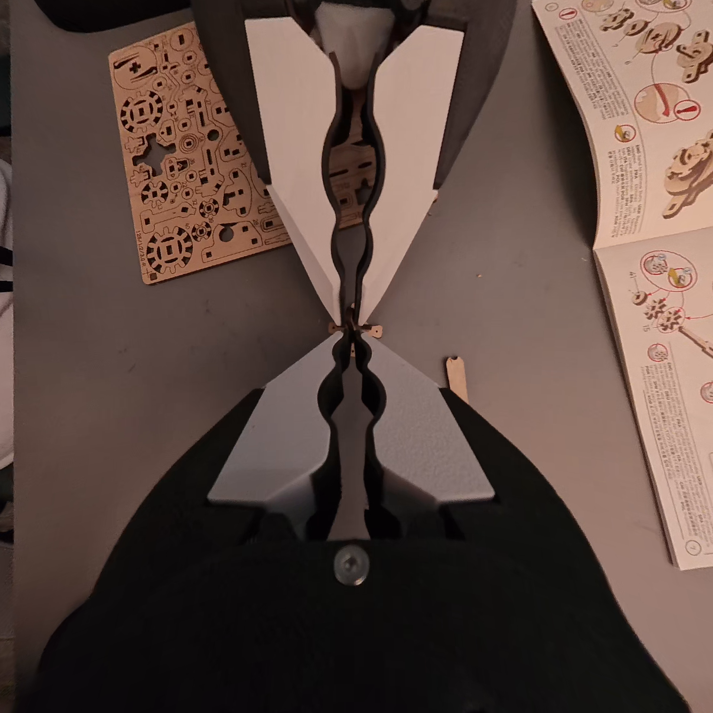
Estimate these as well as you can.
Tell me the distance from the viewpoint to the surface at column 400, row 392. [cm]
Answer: 9.4 centimeters
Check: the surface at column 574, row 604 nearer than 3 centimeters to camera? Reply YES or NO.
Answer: NO
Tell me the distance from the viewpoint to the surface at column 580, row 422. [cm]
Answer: 14.7 centimeters
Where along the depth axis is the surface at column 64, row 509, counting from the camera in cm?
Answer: 17.7 centimeters
